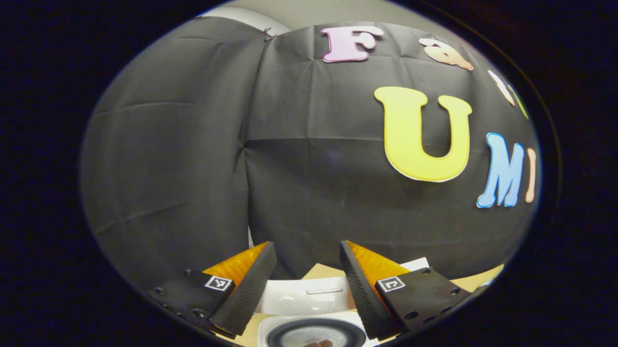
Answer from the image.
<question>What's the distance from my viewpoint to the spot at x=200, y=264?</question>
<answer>~0.433 m.</answer>
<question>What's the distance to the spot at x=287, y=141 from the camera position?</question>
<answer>~0.550 m.</answer>
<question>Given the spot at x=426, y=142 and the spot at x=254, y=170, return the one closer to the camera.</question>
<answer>The spot at x=426, y=142.</answer>
